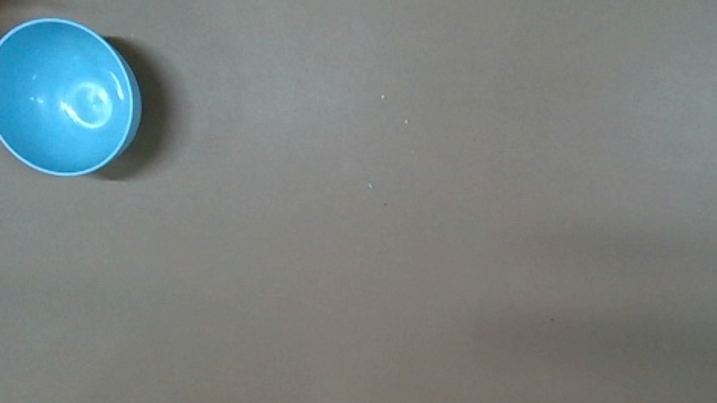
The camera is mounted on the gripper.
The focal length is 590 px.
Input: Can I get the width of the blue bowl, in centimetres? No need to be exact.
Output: 13 cm
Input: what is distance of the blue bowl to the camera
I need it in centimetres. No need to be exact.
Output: 56 cm
